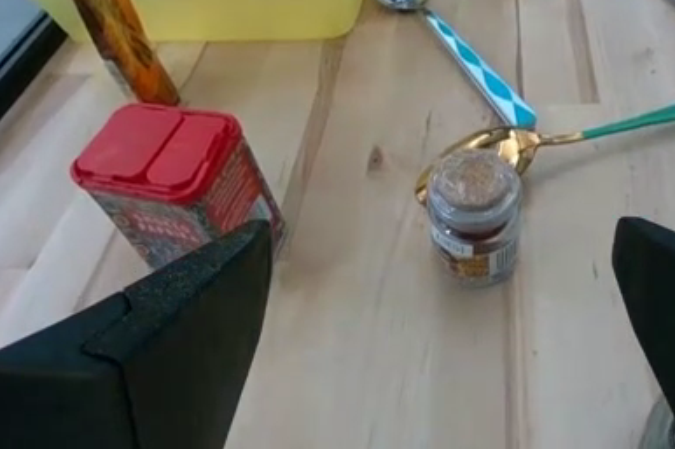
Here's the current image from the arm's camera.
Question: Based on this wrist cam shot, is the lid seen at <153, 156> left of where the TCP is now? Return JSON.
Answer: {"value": true}

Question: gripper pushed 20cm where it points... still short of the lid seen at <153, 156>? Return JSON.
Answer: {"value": false}

